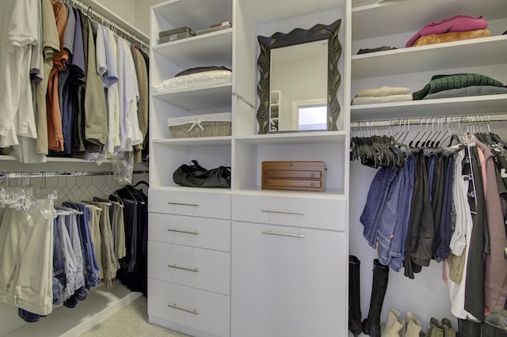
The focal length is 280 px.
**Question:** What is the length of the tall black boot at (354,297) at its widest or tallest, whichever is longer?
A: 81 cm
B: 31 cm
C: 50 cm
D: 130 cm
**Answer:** C

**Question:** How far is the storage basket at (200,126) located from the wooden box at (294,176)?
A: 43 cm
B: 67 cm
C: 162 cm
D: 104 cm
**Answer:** B

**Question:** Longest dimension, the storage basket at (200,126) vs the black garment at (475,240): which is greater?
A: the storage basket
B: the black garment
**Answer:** B

